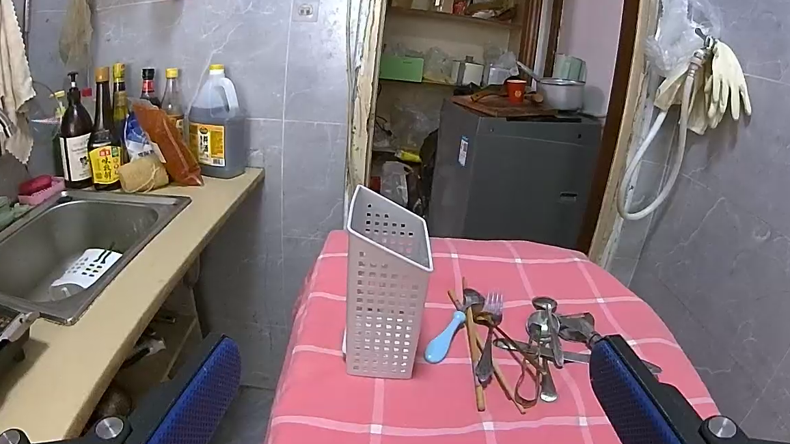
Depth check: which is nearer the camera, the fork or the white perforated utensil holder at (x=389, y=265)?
white perforated utensil holder
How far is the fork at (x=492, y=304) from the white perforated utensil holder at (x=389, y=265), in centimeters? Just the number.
24.7
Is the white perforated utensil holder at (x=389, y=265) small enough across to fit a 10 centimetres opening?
yes
